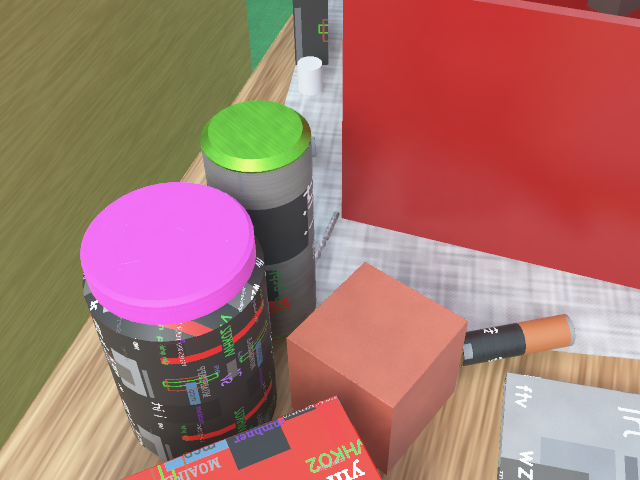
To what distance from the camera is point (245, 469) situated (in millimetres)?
315

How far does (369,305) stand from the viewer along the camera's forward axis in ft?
1.285

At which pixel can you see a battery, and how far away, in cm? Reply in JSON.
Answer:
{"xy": [517, 339], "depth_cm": 43.2}

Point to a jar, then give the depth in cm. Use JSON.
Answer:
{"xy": [182, 314], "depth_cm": 31.5}

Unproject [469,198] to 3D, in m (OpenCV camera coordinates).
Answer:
(0.089, -0.025, 0.473)

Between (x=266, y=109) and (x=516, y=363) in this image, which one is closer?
(x=266, y=109)

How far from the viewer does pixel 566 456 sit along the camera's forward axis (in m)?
0.390

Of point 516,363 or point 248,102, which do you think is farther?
point 516,363

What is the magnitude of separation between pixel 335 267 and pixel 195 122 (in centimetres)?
95.6

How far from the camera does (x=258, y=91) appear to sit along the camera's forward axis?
62.4 cm

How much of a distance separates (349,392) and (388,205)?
0.535 ft

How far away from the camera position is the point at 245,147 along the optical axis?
365 millimetres

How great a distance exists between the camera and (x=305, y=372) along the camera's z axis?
38.8 centimetres

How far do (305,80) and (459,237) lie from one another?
0.191 m

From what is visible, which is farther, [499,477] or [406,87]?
[406,87]

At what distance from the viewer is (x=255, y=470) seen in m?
0.315

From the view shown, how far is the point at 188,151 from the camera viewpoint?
1.392 meters

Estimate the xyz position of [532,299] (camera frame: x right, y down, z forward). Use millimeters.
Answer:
(127, 36, 473)

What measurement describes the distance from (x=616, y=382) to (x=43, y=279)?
802 mm
